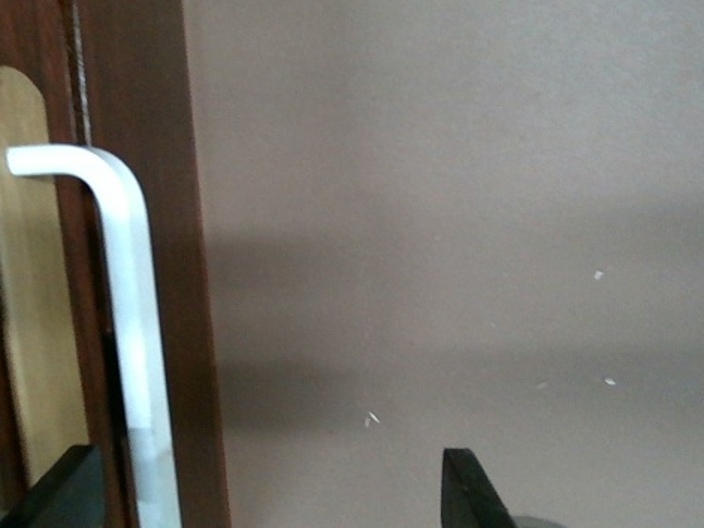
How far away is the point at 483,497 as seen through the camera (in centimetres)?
12.8

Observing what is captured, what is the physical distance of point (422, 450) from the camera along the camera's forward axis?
1.031ft

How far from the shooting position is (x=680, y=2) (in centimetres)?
26.7

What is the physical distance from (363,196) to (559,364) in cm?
13.0

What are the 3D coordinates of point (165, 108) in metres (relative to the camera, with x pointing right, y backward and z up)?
(-0.084, -0.254, 0.070)

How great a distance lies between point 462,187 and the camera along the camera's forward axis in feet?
0.947

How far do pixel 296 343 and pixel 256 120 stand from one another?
4.65 inches

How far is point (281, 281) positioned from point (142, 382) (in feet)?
0.518

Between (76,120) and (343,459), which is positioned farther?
(343,459)

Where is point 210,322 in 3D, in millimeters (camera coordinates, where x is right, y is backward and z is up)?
(-77, -309, -31)

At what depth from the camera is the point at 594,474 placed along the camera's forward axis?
30.8 cm

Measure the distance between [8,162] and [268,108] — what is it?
16.4cm

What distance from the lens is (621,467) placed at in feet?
1.006

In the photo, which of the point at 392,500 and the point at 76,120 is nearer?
the point at 76,120

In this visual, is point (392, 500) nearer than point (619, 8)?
No

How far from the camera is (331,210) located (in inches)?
11.64

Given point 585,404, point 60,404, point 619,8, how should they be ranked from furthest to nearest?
point 585,404 → point 619,8 → point 60,404

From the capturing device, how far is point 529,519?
0.292m

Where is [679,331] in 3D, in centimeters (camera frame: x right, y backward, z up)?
(15.8, -29.2, -3.3)

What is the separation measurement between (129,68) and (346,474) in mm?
233

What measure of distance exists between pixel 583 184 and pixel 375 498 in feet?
0.646

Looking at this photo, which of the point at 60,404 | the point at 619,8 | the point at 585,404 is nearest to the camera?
the point at 60,404

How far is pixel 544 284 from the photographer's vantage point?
0.293 metres
